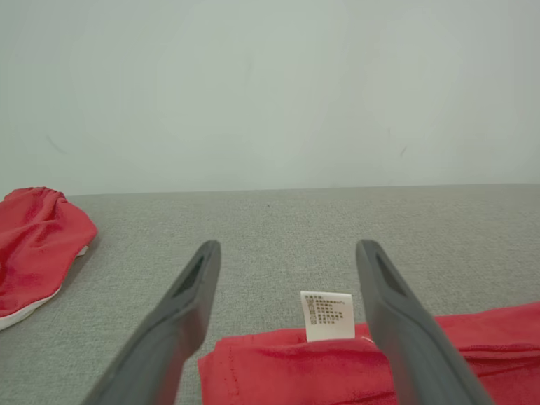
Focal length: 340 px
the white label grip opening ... 0.025 metres
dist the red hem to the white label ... 0.045 metres
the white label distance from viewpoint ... 0.174 metres
